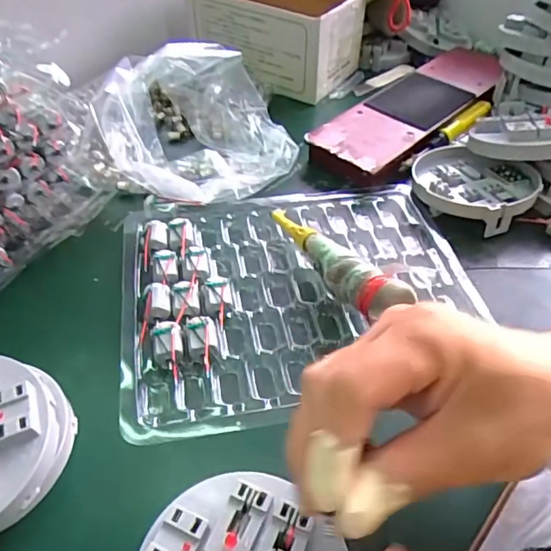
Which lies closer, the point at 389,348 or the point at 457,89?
the point at 389,348

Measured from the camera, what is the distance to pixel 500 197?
0.445 meters

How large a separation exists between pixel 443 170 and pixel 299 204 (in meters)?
0.138

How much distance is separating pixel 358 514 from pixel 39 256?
1.040 ft

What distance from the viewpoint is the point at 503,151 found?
0.444 metres

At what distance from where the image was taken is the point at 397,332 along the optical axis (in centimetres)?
21.0

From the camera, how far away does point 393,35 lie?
2.151 ft

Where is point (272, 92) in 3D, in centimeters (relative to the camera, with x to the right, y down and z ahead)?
(-0.4, -21.3, 59.9)

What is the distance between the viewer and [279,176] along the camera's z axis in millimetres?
475

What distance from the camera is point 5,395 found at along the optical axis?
281 mm

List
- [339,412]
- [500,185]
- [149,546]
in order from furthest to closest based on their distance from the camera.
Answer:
[500,185] > [149,546] > [339,412]

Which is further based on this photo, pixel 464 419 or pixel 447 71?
pixel 447 71

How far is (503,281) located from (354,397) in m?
0.254

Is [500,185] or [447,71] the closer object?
[500,185]

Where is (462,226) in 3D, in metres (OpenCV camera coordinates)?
(0.158, -0.042, 0.437)

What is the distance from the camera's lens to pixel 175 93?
1.795ft

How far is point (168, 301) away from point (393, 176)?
0.243m

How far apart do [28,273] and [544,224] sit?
41.9 centimetres

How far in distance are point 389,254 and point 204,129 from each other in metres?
0.237

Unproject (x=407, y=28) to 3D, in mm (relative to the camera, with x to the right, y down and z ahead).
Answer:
(163, -306, 638)

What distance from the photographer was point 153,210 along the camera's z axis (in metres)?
0.435

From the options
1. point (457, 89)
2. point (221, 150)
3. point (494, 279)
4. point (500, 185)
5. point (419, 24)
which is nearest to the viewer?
point (494, 279)

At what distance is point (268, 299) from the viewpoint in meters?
0.383
